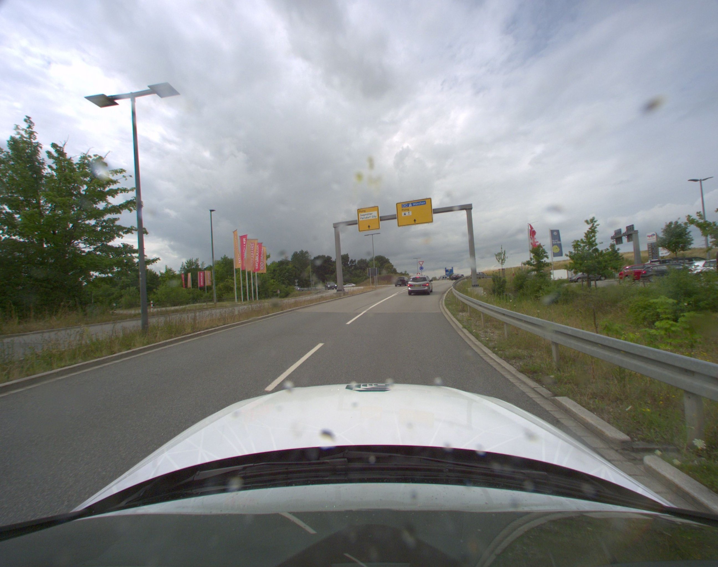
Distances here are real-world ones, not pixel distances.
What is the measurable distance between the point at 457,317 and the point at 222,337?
316 inches

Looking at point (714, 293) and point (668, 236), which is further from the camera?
point (668, 236)

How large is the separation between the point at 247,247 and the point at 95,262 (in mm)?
19713

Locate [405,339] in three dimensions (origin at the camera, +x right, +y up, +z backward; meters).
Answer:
(1.09, -1.49, -6.99)

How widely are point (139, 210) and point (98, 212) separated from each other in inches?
440

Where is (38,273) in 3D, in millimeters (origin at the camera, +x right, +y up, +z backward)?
(-15105, 377, -12467)

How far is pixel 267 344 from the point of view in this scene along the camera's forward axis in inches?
263

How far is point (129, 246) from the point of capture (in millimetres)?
18205

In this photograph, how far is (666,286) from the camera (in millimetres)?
11511

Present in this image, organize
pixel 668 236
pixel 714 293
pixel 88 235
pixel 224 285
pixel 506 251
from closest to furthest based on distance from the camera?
pixel 714 293
pixel 88 235
pixel 668 236
pixel 506 251
pixel 224 285

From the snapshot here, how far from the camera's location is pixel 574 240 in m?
18.8

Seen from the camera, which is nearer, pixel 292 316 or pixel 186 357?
pixel 186 357

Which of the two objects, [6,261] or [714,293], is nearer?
[714,293]

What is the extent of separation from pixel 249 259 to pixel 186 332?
2821 cm

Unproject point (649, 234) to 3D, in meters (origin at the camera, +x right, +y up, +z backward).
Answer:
(45.10, 7.45, -42.46)

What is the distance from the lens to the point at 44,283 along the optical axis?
12.7 meters

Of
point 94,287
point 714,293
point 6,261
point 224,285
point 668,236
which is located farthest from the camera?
point 224,285

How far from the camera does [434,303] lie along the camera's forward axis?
1562 cm

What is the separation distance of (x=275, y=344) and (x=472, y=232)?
19.2m

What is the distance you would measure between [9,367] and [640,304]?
20594mm

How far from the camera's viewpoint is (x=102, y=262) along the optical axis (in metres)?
14.8

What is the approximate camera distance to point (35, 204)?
541 inches

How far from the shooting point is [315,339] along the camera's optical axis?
7.29 m
